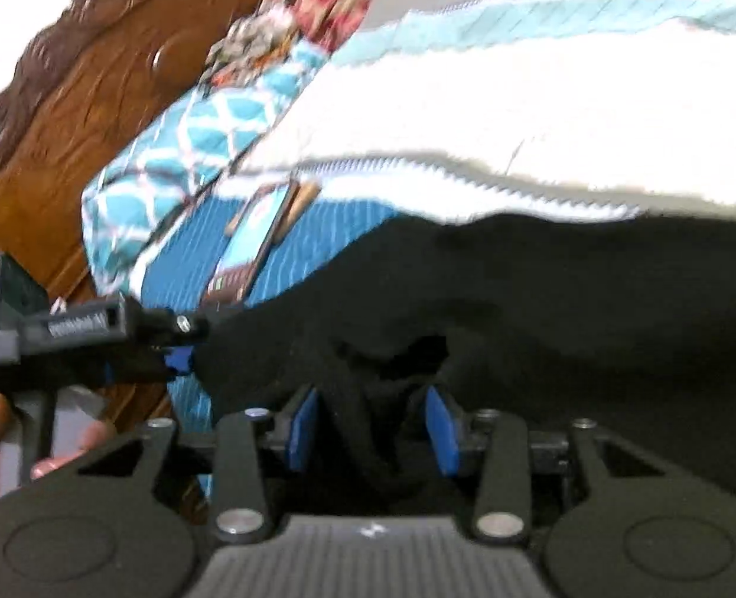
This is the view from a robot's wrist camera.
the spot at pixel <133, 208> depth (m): 0.59
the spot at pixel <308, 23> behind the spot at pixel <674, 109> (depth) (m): 0.51
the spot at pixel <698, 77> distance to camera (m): 0.18
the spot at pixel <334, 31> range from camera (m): 0.67
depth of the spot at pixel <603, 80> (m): 0.22
